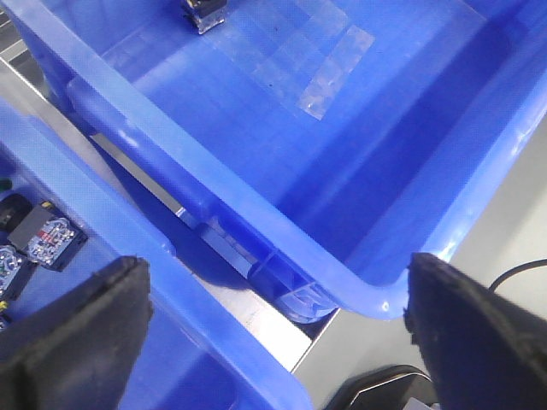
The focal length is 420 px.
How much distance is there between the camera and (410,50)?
468mm

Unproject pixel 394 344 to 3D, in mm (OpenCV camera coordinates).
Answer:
(298, 394, 1047)

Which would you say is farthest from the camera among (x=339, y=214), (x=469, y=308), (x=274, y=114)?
(x=274, y=114)

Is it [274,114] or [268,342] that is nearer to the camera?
[268,342]

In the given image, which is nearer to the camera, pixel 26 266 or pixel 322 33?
pixel 26 266

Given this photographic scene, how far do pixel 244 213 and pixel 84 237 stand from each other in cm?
18.5

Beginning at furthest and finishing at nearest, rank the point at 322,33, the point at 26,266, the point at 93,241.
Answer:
the point at 322,33 > the point at 93,241 > the point at 26,266

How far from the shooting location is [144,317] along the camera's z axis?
0.102 m

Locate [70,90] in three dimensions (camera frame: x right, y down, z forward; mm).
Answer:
(-113, -53, 235)

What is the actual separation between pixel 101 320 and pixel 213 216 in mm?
156

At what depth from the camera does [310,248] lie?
204 millimetres

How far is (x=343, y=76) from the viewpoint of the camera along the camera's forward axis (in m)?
0.444

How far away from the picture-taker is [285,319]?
1.084 feet

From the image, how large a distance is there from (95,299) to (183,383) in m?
0.271

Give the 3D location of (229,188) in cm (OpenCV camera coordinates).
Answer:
(-2.2, 0.1, 20.9)

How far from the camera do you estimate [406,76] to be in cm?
45.5

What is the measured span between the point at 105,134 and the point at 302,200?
19.5cm

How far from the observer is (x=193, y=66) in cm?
41.6

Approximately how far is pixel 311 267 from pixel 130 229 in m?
0.087

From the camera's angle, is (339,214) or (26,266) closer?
(26,266)

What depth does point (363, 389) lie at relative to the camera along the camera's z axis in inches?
38.28

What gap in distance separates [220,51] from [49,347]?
39.5 cm

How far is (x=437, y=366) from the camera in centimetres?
9.4
